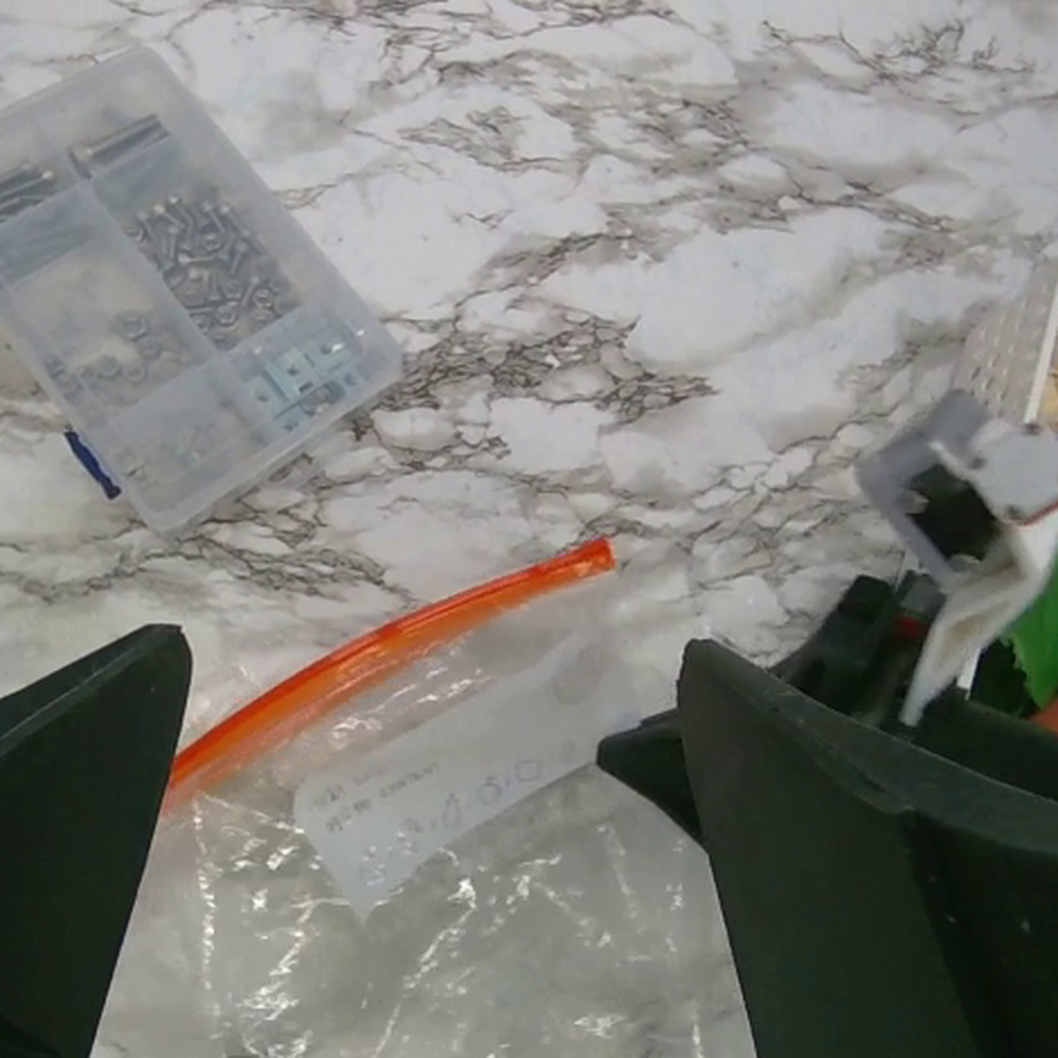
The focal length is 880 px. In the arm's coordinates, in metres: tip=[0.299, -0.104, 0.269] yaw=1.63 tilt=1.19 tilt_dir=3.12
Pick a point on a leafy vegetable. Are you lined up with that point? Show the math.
Leafy vegetable: pixel (1054, 629)
Where the gripper would land if lowered straight down: (340, 766)
Gap right in the image ≈ 0.300 m
Gap up in the image ≈ 0.054 m
Image right, in the arm's axes = (cos(yaw), sin(yaw)) = (cos(1.63), sin(1.63)) = (-0.059, 0.998)
Image up, in the arm's axes = (-sin(yaw), cos(yaw)) = (-0.998, -0.059)
Move = gap right × image right + gap up × image up = 0.300 × (-0.059, 0.998) + 0.054 × (-0.998, -0.059) = (-0.072, 0.296) m
Goal = tip + move = (0.299, -0.104) + (-0.072, 0.296) = (0.227, 0.192) m
Distance to move = √((-0.072)² + 0.296²) = 0.305 m
Lined up (within 0.02 m)? 0.305 ≥ 0.02, so no
